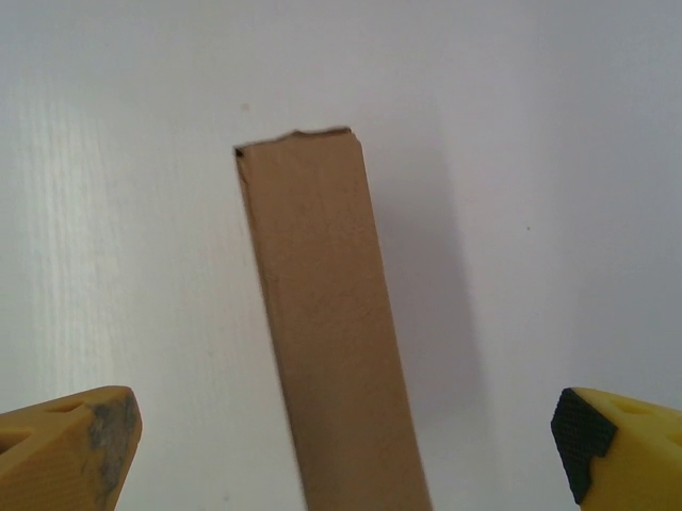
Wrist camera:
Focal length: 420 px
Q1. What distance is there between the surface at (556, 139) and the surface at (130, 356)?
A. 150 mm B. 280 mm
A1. B

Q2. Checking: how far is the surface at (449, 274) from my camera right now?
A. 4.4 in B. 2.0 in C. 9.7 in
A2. C

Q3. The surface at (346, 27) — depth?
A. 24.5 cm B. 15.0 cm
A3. A

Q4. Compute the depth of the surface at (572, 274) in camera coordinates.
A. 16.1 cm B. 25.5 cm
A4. B

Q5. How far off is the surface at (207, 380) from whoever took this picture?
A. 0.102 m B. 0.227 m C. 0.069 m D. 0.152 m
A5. B

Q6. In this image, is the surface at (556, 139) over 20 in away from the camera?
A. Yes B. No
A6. B

